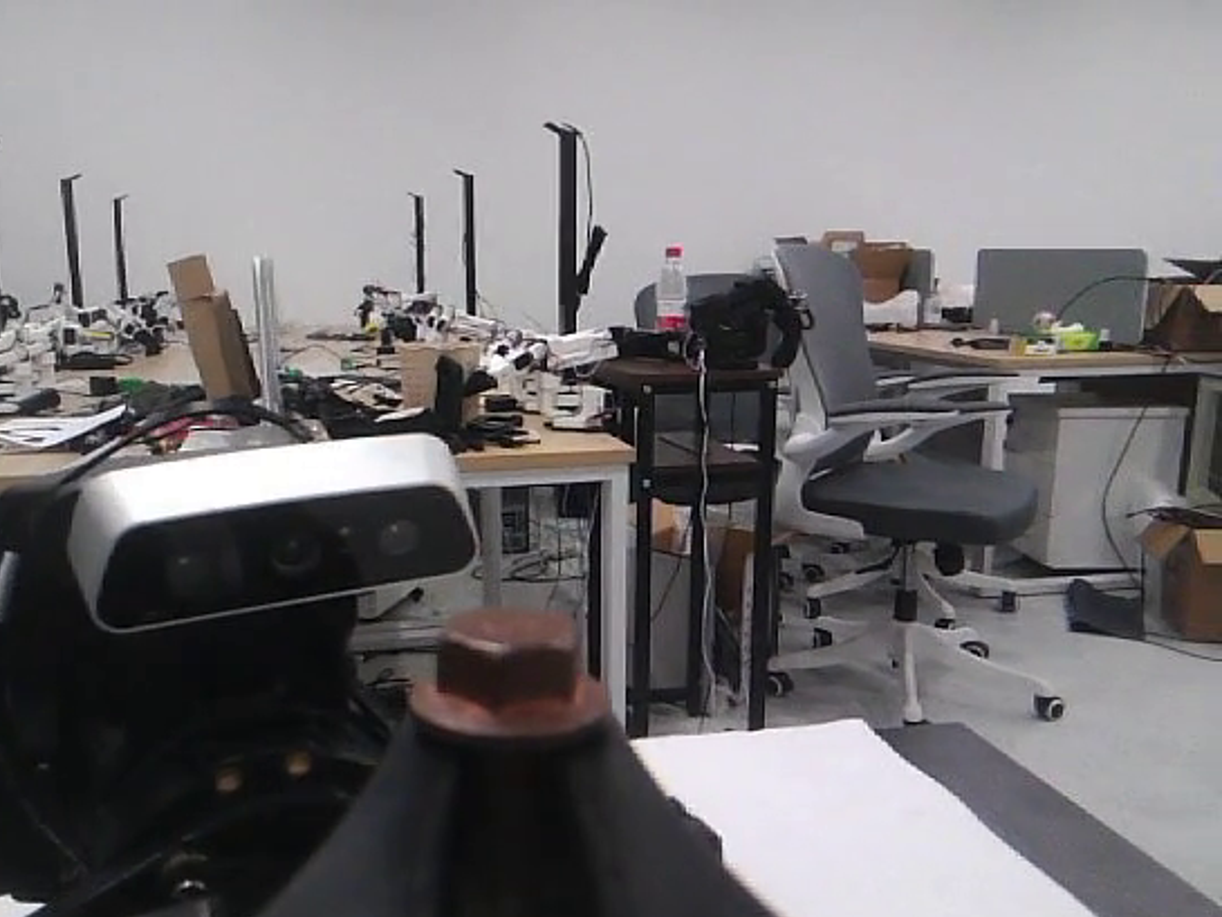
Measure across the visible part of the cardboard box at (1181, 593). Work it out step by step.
Real span ~ 31.9 cm
Endpoints: (1181, 525), (1181, 637)
Span in the image = 637 - 525 = 112 px
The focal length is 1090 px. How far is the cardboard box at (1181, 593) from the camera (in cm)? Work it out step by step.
Distance from the camera = focal length * real span / span in the image = 1090 * 31.9 / 112 = 310.5 cm
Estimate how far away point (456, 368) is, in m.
2.057
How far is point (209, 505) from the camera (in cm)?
19.1
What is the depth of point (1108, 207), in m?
5.047
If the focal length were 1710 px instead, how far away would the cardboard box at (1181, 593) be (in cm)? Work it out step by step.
Distance from the camera = focal length * real span / span in the image = 1710 * 31.9 / 112 = 487.0 cm
